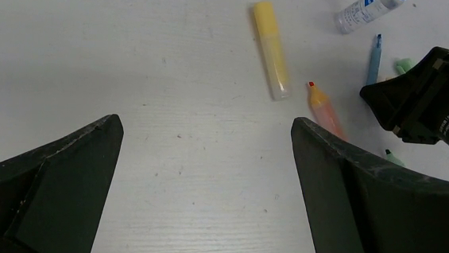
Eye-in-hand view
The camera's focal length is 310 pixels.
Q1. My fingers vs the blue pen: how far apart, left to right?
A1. right 22.4cm

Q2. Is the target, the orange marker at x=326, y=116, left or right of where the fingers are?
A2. right

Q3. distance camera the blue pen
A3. 42.5cm

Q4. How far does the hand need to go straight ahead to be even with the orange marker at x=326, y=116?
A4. 12.7cm

